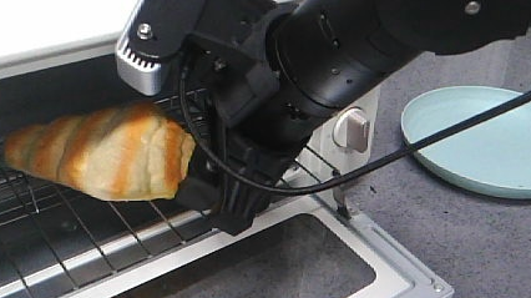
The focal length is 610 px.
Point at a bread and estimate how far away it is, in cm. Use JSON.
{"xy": [116, 153], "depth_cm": 39.2}
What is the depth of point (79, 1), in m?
0.36
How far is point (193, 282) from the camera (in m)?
0.46
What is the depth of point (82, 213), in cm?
45.8
